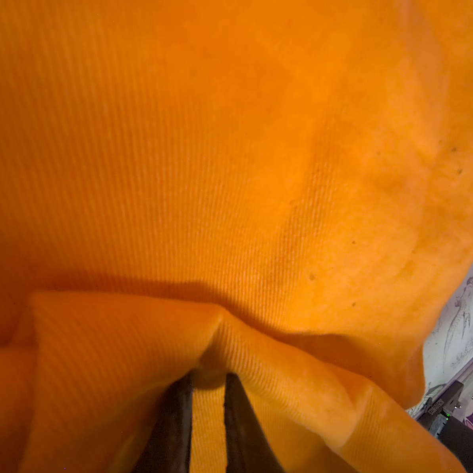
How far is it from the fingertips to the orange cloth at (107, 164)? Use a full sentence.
The orange cloth at (107, 164) lies roughly 7.8 centimeters from the fingertips.
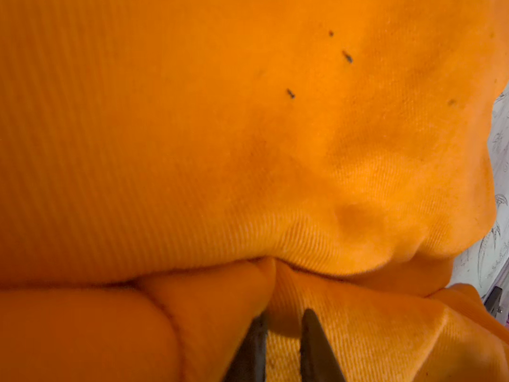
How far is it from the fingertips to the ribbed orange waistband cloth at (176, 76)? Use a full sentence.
The ribbed orange waistband cloth at (176, 76) lies roughly 7.4 centimeters from the fingertips.
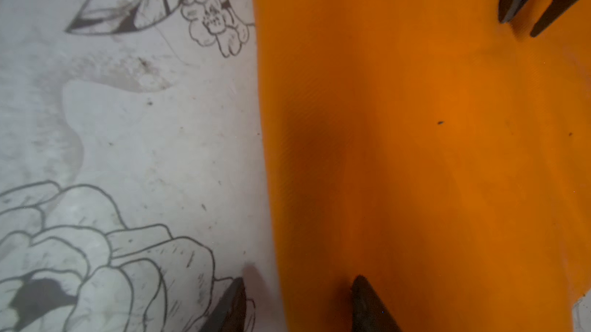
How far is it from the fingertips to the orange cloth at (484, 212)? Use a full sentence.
The orange cloth at (484, 212) lies roughly 11.4 centimeters from the fingertips.
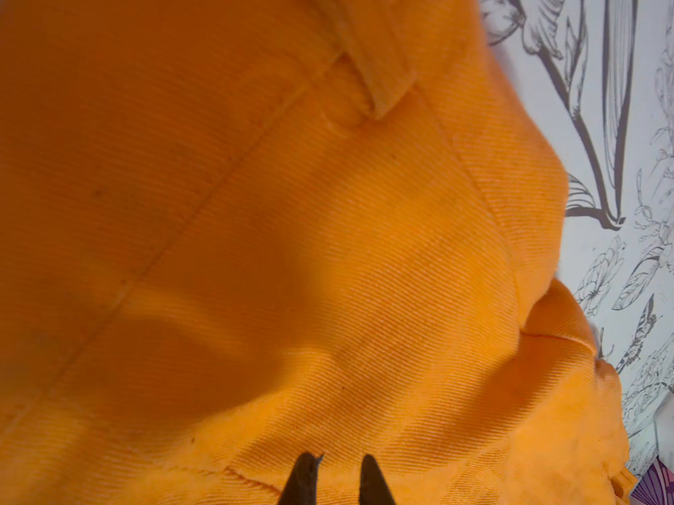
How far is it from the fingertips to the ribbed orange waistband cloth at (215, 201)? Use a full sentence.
The ribbed orange waistband cloth at (215, 201) lies roughly 7.5 centimeters from the fingertips.
